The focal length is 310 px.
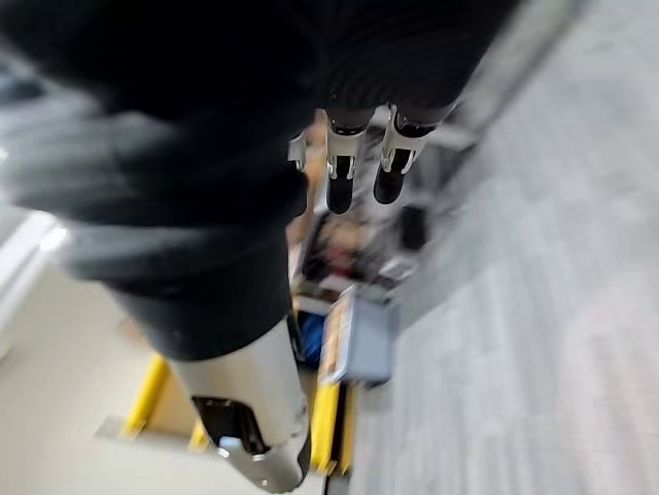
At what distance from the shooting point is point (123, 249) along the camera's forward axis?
0.056 m

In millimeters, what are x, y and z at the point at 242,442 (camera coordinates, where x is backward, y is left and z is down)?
(-96, 24, 56)

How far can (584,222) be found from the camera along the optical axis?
2.538ft

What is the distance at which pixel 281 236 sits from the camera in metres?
0.068

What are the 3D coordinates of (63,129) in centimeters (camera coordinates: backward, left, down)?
(-4.6, 3.9, -2.0)

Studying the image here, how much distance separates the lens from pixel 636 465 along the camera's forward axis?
0.557m

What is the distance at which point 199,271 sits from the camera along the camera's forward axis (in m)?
0.061

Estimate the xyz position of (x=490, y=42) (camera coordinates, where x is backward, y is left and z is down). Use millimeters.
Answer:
(-64, -35, -45)

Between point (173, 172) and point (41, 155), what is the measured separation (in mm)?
20

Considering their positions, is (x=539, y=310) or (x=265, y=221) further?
(x=539, y=310)

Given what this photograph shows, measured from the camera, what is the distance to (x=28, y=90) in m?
0.043

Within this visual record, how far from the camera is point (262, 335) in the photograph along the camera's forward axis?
7.6 cm

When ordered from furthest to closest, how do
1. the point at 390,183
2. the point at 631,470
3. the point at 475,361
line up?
the point at 475,361 > the point at 631,470 > the point at 390,183

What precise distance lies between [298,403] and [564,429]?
3.000ft

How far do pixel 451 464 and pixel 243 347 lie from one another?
1286 mm

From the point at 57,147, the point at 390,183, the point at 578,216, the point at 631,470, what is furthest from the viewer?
the point at 578,216

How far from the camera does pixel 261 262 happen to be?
0.067 metres

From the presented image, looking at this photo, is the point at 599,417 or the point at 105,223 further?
the point at 599,417

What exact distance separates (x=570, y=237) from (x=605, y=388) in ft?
1.202

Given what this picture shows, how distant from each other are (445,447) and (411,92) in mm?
1334

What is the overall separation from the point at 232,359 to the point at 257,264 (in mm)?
25

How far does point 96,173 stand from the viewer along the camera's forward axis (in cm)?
4.8

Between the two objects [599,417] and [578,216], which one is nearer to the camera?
[599,417]
